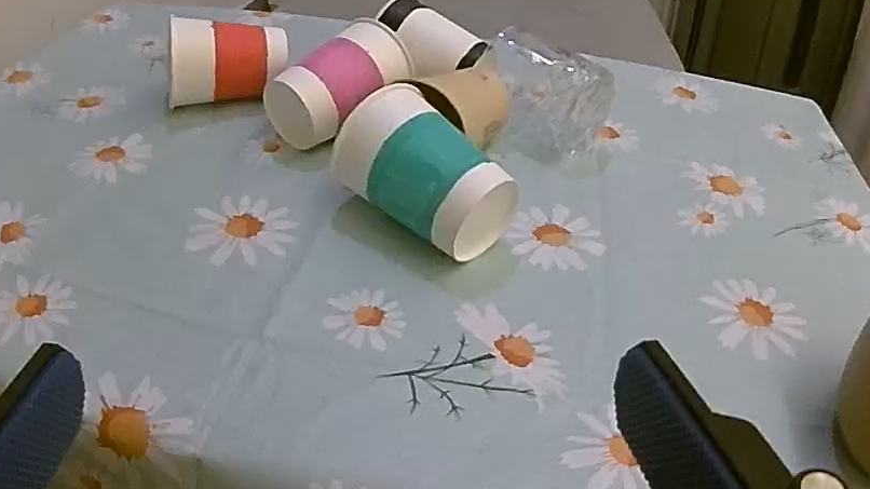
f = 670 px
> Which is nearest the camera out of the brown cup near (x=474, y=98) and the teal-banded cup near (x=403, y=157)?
The teal-banded cup
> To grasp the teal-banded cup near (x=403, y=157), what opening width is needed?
Approx. 2.4 inches
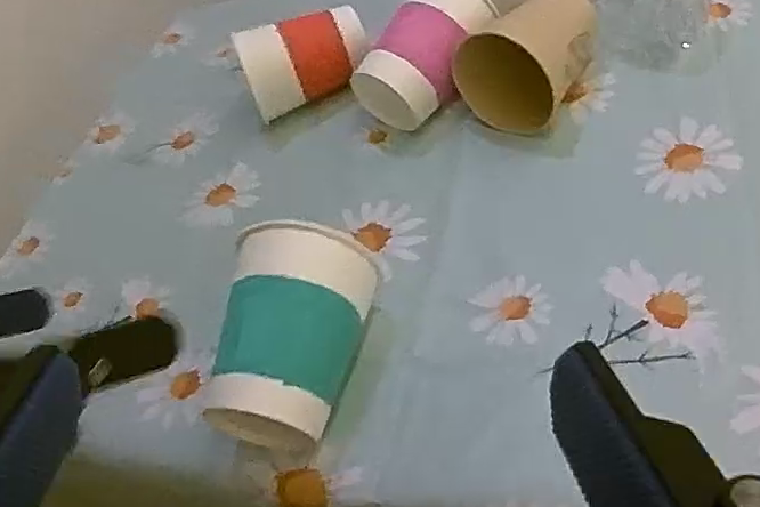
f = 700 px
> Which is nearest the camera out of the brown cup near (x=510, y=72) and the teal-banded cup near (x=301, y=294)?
The teal-banded cup
